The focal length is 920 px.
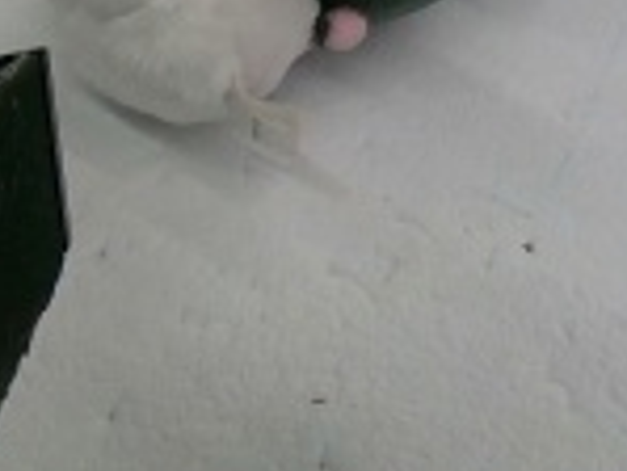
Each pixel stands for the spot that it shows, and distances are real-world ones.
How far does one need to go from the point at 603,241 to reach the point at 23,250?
134 mm

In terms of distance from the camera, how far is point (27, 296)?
3.86 inches

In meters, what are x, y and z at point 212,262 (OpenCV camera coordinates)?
(-0.020, 0.005, 0.181)

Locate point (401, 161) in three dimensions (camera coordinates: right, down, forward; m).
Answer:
(0.019, -0.016, 0.199)

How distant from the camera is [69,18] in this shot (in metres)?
0.17

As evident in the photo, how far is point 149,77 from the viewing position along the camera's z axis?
16.9 centimetres

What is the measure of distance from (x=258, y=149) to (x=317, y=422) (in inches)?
2.41

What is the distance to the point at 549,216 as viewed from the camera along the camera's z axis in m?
0.20

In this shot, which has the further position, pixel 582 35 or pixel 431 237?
pixel 582 35

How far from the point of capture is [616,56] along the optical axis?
225 mm

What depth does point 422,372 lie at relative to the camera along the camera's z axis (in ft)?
0.57

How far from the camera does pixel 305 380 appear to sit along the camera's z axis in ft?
0.56

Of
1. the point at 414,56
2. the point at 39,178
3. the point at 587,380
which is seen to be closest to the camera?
the point at 39,178

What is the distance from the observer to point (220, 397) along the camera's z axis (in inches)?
6.56

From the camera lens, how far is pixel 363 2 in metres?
0.18

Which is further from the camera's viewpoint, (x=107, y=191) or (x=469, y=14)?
(x=469, y=14)

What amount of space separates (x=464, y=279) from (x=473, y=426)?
31mm

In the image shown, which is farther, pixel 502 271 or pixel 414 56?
pixel 414 56

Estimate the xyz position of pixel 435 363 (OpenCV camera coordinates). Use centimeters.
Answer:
(2.3, 2.4, 17.5)

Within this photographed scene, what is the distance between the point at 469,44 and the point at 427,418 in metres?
0.10

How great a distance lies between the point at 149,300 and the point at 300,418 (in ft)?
0.12

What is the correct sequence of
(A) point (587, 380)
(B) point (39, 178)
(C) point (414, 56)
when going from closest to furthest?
(B) point (39, 178)
(A) point (587, 380)
(C) point (414, 56)

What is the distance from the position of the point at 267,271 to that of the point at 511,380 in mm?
51
